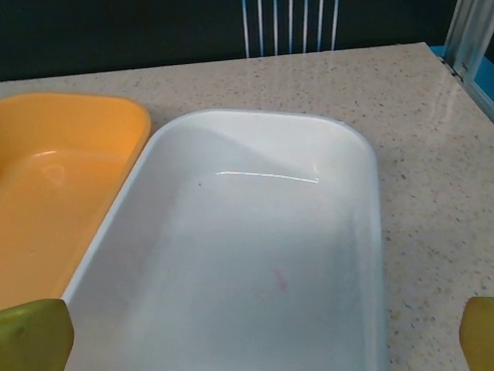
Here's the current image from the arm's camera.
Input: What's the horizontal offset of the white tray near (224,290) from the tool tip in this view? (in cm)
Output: 2.5 cm to the left.
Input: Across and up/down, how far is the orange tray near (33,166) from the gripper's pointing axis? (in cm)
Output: Move the gripper 21.1 cm to the left and 8.1 cm down.
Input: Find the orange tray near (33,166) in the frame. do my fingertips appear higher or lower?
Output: In the frame, the fingertips appear lower than the orange tray near (33,166).
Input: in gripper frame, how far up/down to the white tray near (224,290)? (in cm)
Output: The up/down offset of the white tray near (224,290) from the tool axis, in the gripper's frame, is 11.8 cm down.
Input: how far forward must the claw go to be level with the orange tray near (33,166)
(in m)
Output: Around 0.256 m forward.
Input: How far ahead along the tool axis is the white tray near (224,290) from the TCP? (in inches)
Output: About 5.4 in along the axis.
